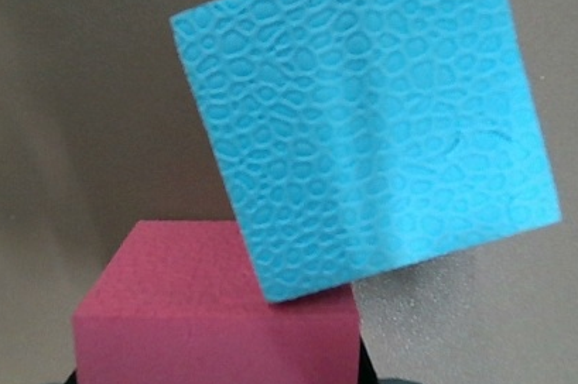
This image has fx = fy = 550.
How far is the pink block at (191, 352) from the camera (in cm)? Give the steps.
Physical size ≈ 5.7 cm
Opposite edges: (77, 352), (358, 352)
Size in pixels = 358 − 77 = 281 px
Distance = focal length × physical size ÷ size in pixels = 550 × 5.7 ÷ 281 = 11.2 cm
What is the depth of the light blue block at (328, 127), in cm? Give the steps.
Physical size ≈ 5.7 cm
Opposite edges: (219, 164), (522, 63)
Size in pixels = √((522 − 219)² + (164 − 63)²) = 319 px
Distance = focal length × physical size ÷ size in pixels = 550 × 5.7 ÷ 319 = 9.8 cm
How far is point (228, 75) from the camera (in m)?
0.099
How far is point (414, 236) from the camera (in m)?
0.102
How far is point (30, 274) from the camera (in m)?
0.176
